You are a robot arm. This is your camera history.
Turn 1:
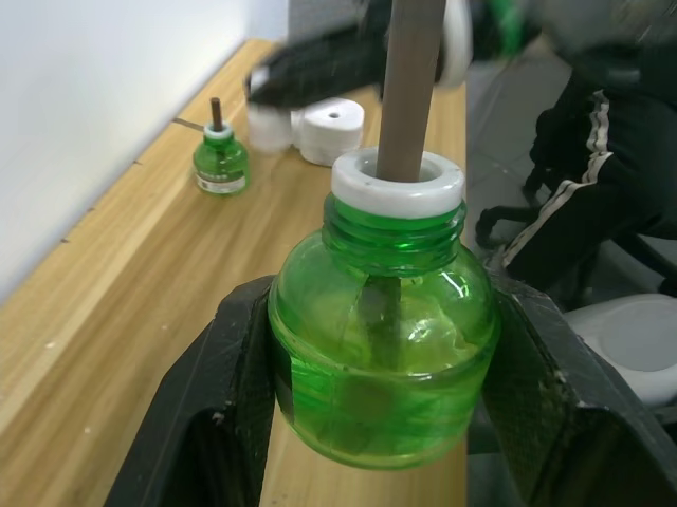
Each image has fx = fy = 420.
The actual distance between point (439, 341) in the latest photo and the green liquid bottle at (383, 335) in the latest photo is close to 0.01 metres.
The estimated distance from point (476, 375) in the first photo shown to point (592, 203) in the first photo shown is 0.92 metres.
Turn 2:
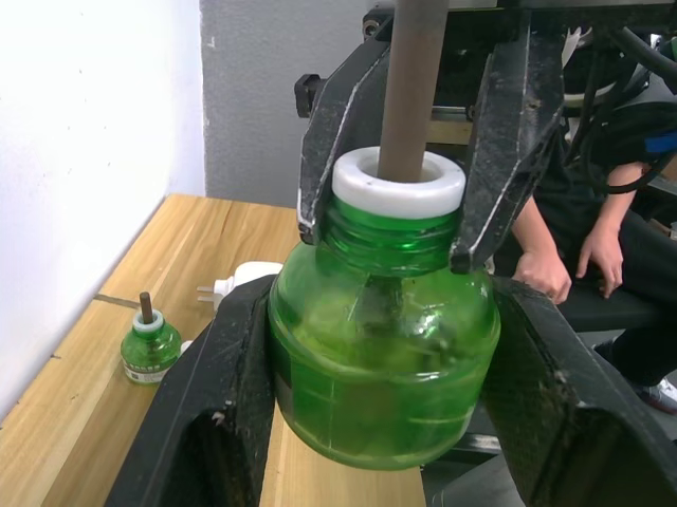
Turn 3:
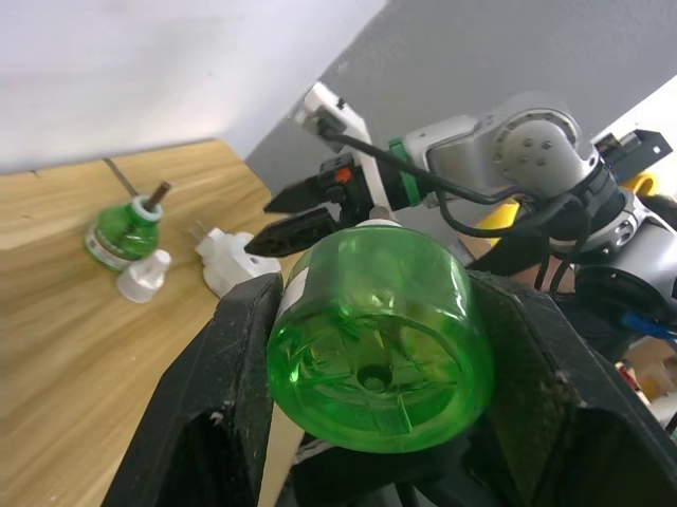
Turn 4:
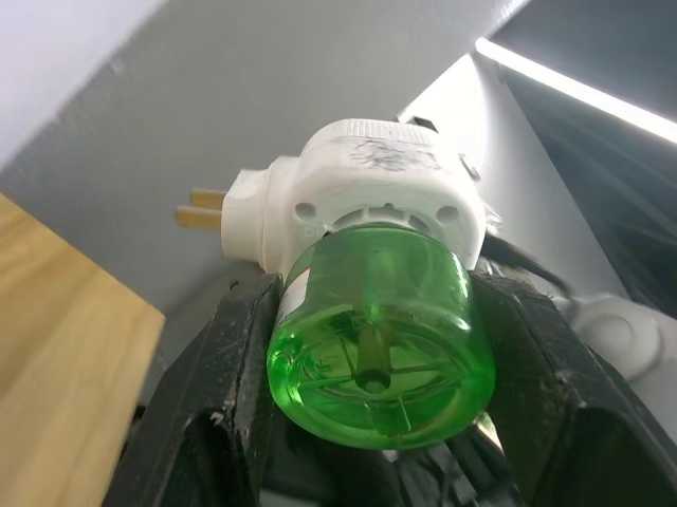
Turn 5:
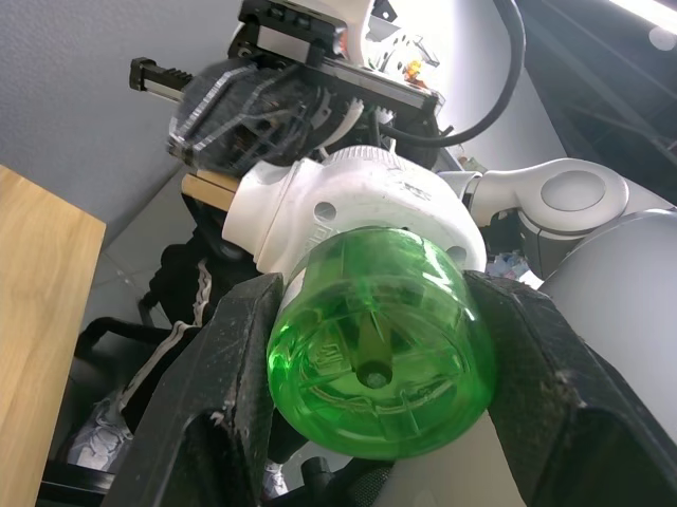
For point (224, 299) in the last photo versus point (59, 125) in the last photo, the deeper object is point (59, 125) in the last photo.
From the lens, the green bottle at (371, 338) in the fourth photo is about 0.07 metres away.
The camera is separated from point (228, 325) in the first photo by 0.07 metres.
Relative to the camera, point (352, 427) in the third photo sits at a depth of 0.09 metres.
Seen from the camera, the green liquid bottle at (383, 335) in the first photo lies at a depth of 0.07 metres.
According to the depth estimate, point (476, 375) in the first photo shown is 0.07 metres from the camera.
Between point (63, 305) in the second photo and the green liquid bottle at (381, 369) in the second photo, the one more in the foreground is the green liquid bottle at (381, 369) in the second photo.
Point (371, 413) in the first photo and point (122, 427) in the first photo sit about 0.20 metres from each other.
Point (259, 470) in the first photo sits 0.07 metres from the camera.
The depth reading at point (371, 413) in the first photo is 0.07 metres.
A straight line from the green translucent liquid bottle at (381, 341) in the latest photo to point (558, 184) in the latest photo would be 0.27 metres long.
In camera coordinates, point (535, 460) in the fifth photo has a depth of 0.06 metres.
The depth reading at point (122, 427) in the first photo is 0.22 metres.
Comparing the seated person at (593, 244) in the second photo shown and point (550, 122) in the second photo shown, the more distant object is the seated person at (593, 244) in the second photo shown.
